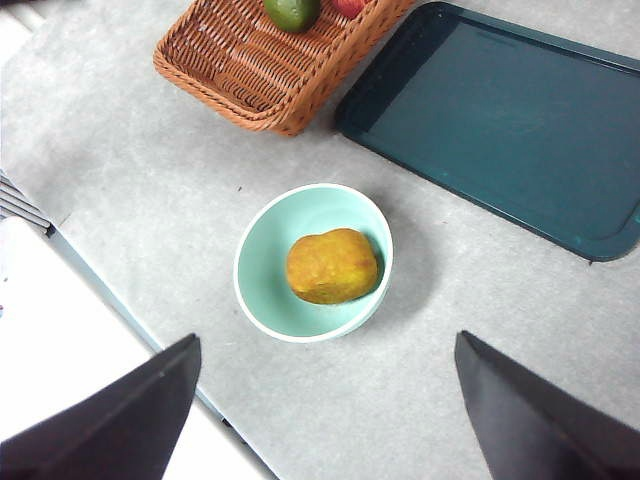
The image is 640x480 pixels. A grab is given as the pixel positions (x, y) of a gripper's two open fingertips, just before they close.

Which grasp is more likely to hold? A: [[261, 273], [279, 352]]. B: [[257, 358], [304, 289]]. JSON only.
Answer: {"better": "B", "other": "finger_hits_object"}

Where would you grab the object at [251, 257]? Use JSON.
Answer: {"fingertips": [[236, 238], [294, 277]]}

